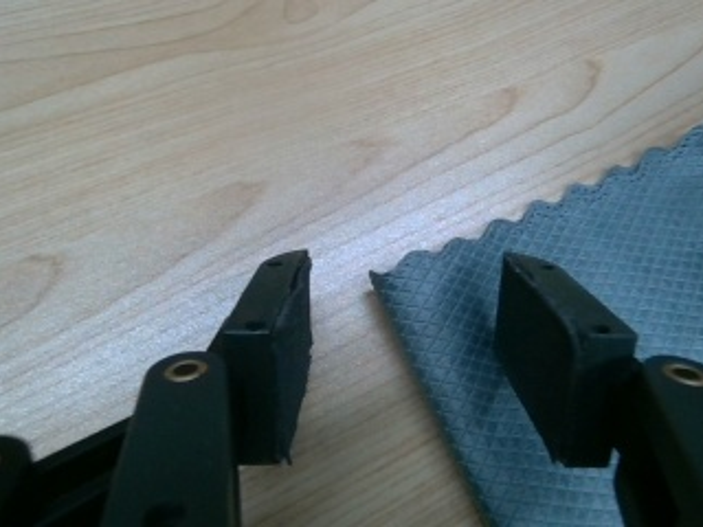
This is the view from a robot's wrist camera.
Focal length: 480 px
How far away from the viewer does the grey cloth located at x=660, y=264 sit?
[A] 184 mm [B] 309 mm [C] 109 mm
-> [C] 109 mm
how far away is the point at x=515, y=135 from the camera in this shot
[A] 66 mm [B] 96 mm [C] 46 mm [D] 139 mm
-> [D] 139 mm
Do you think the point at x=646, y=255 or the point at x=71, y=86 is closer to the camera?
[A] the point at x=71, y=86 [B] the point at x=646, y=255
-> [B] the point at x=646, y=255
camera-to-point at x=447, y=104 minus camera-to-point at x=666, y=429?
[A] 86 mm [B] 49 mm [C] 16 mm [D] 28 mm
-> [A] 86 mm
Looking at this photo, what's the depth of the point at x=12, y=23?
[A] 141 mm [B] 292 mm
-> [A] 141 mm
